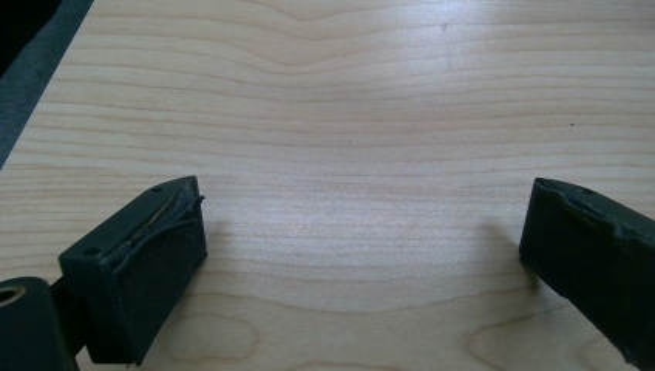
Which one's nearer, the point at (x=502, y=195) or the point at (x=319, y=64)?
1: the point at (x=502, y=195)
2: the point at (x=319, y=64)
1
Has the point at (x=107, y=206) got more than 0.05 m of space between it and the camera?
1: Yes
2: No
1
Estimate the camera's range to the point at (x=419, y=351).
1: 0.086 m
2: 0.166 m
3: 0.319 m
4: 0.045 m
1
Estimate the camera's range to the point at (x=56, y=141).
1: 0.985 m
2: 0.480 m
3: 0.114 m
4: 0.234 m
3
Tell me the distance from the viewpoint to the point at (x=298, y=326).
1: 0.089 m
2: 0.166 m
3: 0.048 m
1
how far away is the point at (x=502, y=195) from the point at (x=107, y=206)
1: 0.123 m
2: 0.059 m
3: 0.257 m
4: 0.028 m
1
